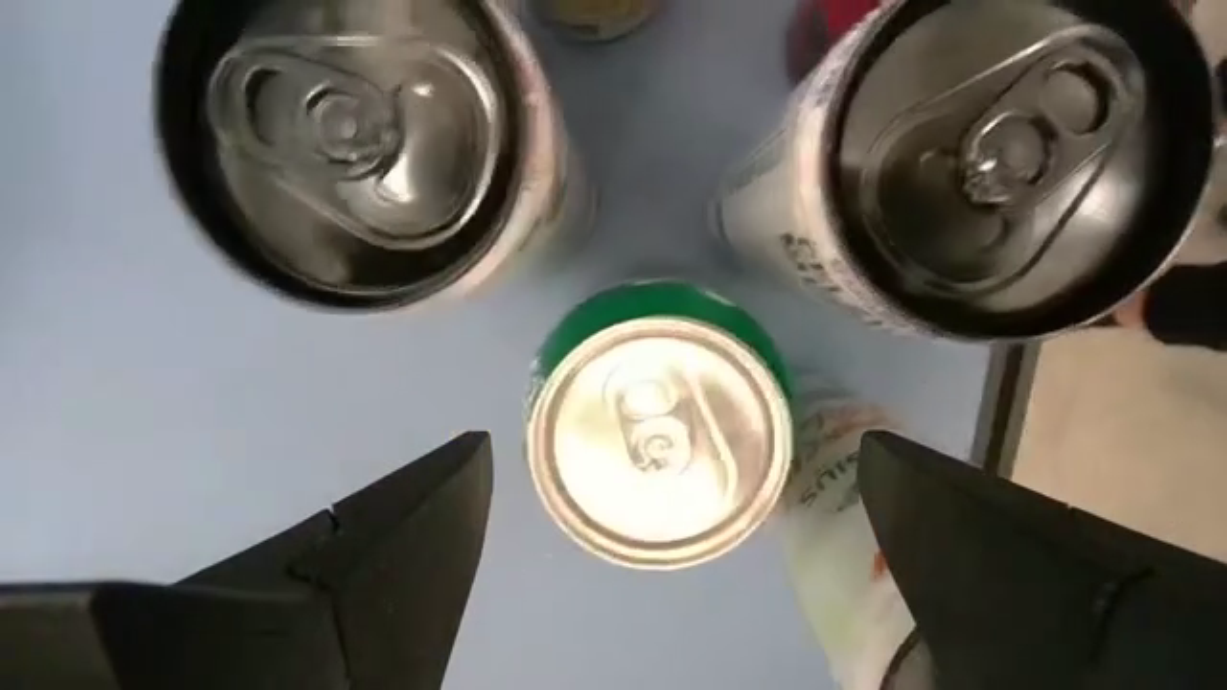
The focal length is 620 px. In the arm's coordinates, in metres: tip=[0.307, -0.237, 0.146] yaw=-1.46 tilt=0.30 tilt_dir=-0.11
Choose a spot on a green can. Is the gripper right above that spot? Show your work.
Green can: at (658, 445)
Going straight down, the gripper lands at: (666, 443)
Error right in the picture ≈ -0.001 m
Error up in the picture ≈ -0.001 m
Picture right, in the arm's axes = (cos(yaw), sin(yaw)) = (cos(-1.46), sin(-1.46)) = (0.111, -0.994)
Picture up, in the arm's axes = (-sin(yaw), cos(yaw)) = (0.994, 0.111)
Move = error right * picture right + error up * picture up = -0.001 * (0.111, -0.994) + (-0.001) * (0.994, 0.111) = (-0.001, 0.001) m
Goal = tip + move = (0.307, -0.237) + (-0.001, 0.001) = (0.306, -0.236) m
Distance to move = sqrt((-0.001)^2 + 0.001^2) = 0.001 m
Lined up (within 0.02 m)? 0.001 < 0.02, so yes
